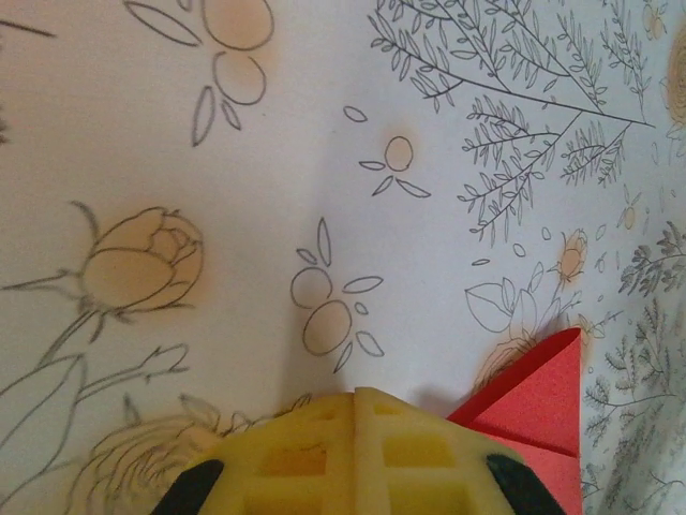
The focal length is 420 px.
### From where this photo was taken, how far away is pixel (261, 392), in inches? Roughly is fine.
3 in.

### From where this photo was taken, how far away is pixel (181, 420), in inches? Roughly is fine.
3 in.

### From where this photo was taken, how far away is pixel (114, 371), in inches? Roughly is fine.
3 in.

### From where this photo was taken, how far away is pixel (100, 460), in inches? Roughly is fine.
3 in.

